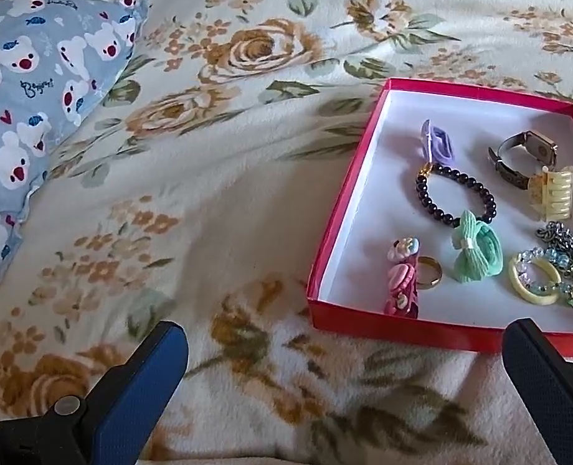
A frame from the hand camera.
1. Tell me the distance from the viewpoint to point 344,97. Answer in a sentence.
Relative to the camera, point 344,97 sits at a depth of 17.0 in.
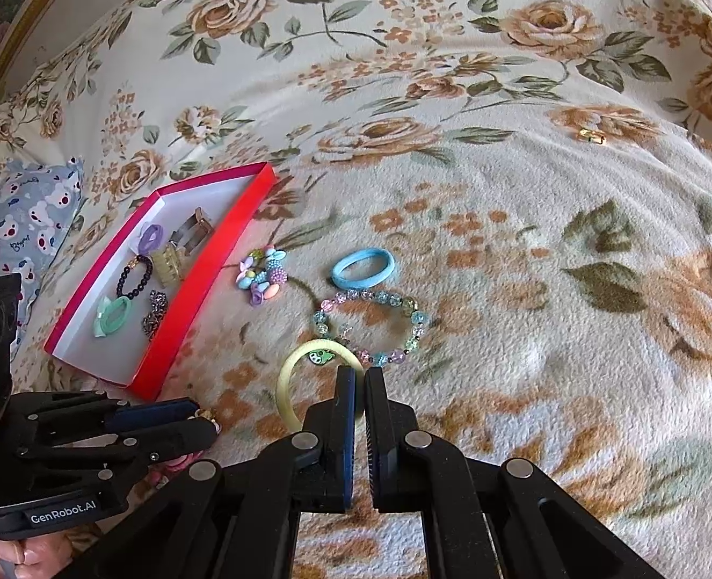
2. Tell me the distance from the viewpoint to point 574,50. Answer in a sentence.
Relative to the camera, point 574,50 sits at a depth of 13.4 in.
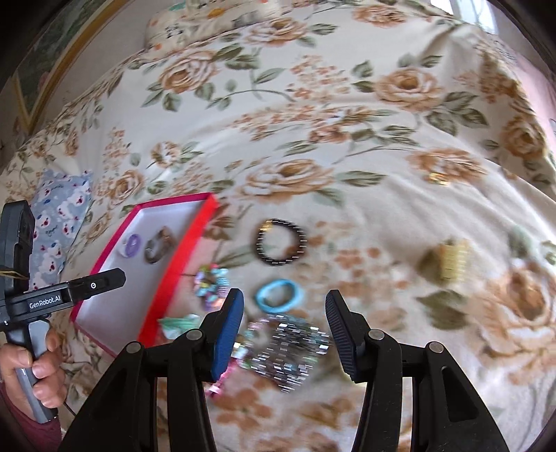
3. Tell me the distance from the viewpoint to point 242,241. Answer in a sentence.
Relative to the camera, point 242,241 sits at a depth of 10.6 in.
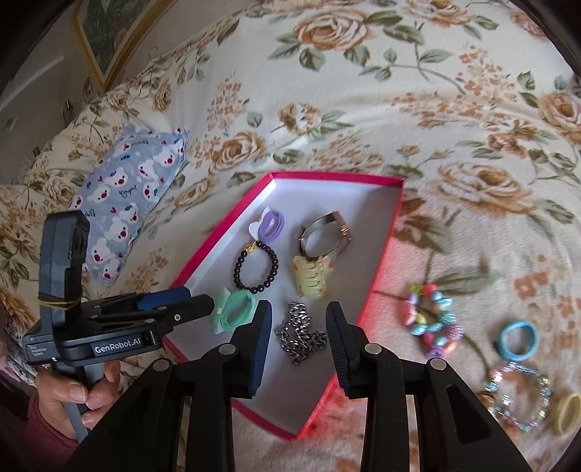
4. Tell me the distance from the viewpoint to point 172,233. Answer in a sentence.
Relative to the camera, point 172,233 sits at a depth of 16.8 in.
